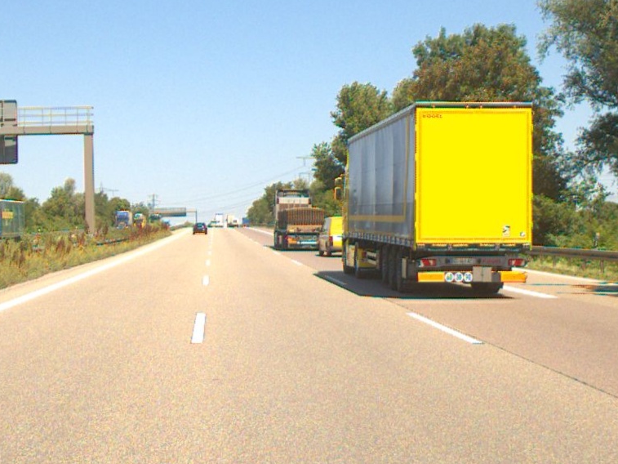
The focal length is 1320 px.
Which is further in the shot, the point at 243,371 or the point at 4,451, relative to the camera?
the point at 243,371

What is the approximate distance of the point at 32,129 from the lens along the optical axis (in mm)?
74779

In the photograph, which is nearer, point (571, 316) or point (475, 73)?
point (571, 316)

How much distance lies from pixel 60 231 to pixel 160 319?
3110 centimetres

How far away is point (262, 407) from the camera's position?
37.0ft

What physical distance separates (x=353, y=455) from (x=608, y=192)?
5399cm

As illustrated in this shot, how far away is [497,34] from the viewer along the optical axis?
79.5 m

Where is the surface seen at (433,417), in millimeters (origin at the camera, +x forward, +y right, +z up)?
(10826, 1013, -1445)

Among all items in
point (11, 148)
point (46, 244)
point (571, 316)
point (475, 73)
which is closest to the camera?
point (571, 316)

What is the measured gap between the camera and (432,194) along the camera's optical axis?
2752 cm

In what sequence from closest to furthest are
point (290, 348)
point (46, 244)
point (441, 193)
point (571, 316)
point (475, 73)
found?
point (290, 348) < point (571, 316) < point (441, 193) < point (46, 244) < point (475, 73)

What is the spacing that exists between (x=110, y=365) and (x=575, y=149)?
63983 millimetres

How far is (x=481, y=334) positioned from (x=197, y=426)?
9528mm

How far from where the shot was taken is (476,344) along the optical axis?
17.5 meters

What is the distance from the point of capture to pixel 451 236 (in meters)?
27.5

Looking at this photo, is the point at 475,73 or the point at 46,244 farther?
the point at 475,73

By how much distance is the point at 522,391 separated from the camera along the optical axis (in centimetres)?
1243

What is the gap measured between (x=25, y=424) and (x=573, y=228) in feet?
172

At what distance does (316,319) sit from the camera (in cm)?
2210

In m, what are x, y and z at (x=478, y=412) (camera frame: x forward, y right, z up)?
(11.00, 1.40, -1.43)

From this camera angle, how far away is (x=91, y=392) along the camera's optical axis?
12475 millimetres

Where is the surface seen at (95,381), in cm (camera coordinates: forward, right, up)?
(1323, -216, -144)

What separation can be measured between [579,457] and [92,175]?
67559mm
